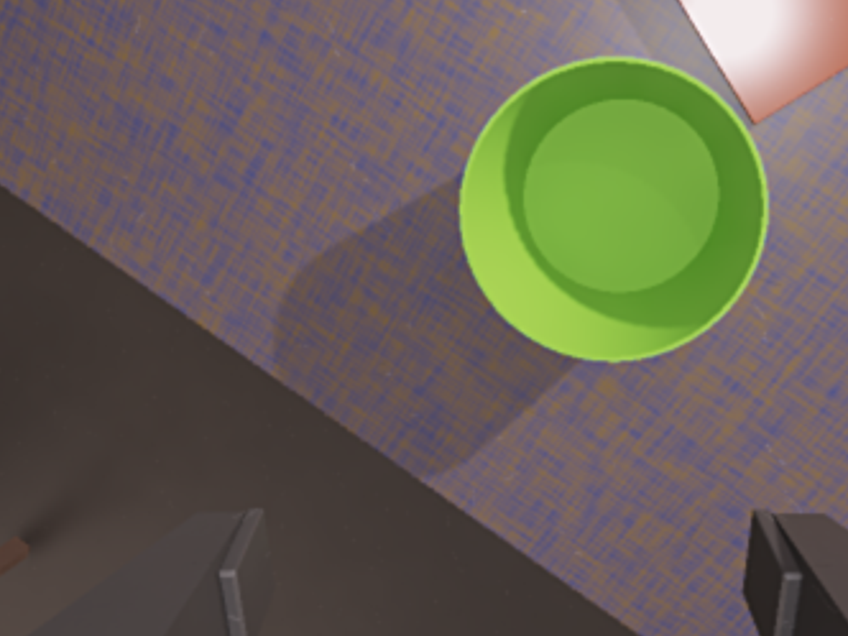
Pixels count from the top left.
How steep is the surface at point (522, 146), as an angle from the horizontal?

77 degrees

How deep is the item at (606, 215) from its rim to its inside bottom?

6.8 cm

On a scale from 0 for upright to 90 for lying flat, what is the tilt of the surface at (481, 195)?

13 degrees

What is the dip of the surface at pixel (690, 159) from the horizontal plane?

0 degrees

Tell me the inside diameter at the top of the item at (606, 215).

12.9 cm

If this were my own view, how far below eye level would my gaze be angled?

68 degrees

